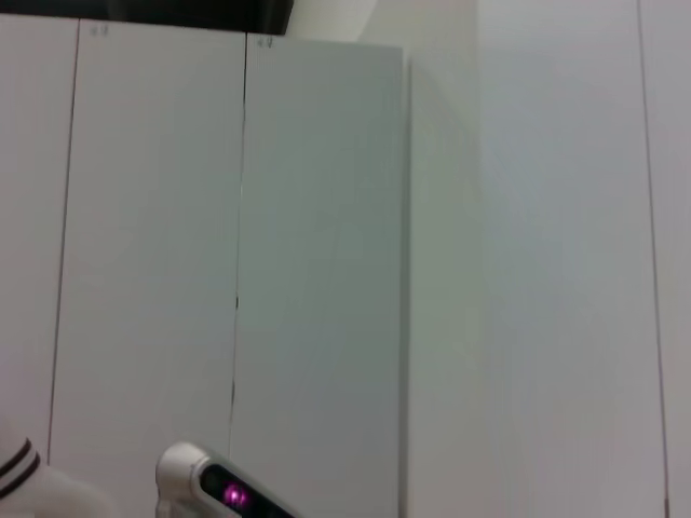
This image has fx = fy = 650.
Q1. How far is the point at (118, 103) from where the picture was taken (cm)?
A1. 137 cm

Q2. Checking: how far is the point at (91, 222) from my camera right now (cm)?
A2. 134 cm

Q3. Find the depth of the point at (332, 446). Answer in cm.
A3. 134 cm

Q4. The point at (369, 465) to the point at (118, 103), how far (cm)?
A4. 91 cm

